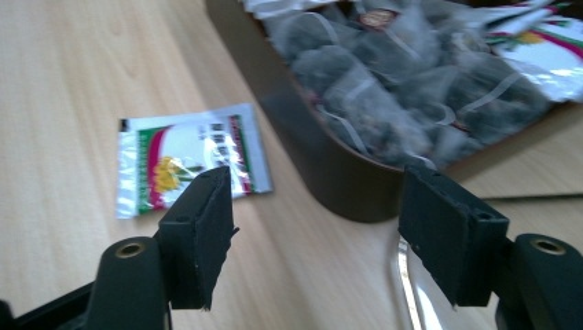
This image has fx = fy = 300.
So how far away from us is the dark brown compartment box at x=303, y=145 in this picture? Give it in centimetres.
15.6

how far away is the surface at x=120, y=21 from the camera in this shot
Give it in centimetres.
23.9

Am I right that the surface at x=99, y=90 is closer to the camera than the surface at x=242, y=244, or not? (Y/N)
N

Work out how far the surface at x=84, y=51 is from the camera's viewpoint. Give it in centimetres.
22.1

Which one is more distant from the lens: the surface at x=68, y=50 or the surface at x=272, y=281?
surface at x=68, y=50

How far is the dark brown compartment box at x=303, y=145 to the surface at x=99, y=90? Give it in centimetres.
15.2

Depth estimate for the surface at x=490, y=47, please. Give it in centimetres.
17.2

